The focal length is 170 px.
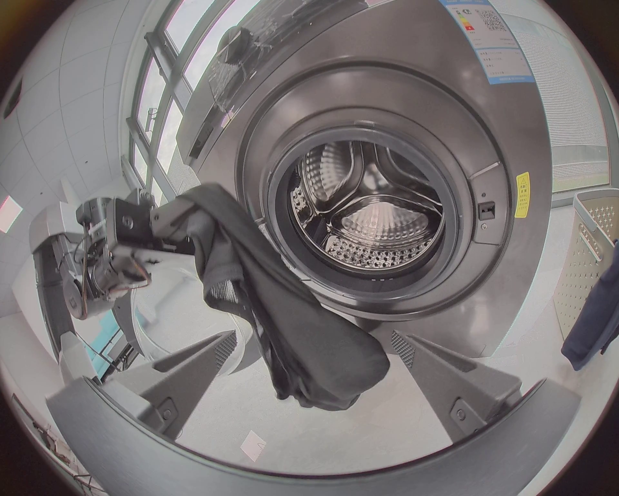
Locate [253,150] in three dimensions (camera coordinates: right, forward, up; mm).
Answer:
(-90, 238, 156)

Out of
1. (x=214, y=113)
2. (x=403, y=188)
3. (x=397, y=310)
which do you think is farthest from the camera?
(x=403, y=188)

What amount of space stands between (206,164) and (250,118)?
0.552 feet

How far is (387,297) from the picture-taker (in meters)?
0.301

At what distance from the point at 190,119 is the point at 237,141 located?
0.139 m

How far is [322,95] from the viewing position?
5.88 inches

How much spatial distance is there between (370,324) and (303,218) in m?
0.322

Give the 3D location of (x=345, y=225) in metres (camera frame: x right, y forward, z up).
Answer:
(0.131, 0.598, 0.083)

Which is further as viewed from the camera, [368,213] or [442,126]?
[368,213]

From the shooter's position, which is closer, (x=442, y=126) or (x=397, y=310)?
(x=442, y=126)

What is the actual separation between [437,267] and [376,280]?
15.3 cm

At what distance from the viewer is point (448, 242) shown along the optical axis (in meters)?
0.185

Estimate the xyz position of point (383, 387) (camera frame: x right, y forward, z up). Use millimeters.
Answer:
(222, 383, -418)

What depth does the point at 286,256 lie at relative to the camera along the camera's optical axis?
0.383 m

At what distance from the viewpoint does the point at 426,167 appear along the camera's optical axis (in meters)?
0.148

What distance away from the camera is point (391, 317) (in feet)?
1.099

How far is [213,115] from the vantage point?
0.677 feet

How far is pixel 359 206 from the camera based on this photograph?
52.7 cm

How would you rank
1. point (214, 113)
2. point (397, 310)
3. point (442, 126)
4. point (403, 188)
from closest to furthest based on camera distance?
point (442, 126) < point (214, 113) < point (397, 310) < point (403, 188)

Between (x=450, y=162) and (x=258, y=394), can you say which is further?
(x=258, y=394)

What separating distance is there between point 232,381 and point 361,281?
79.0 centimetres

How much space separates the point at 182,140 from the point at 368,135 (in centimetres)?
38.1

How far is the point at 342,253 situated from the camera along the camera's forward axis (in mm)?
459
